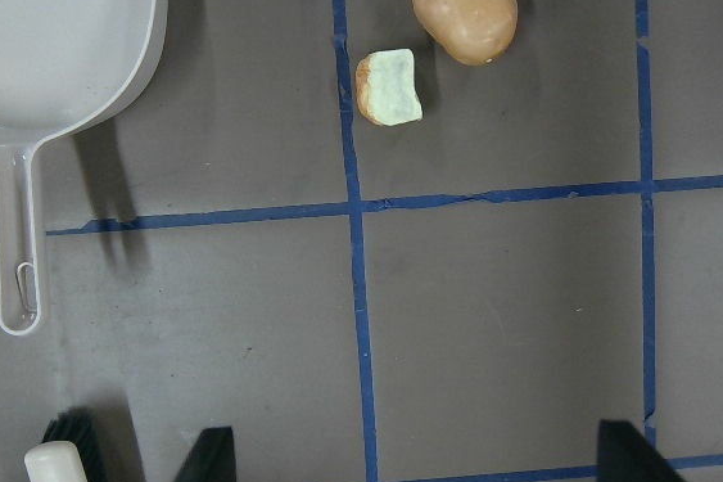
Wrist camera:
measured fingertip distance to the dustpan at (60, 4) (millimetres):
443
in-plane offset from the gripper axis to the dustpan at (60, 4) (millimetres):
left 246, then up 190
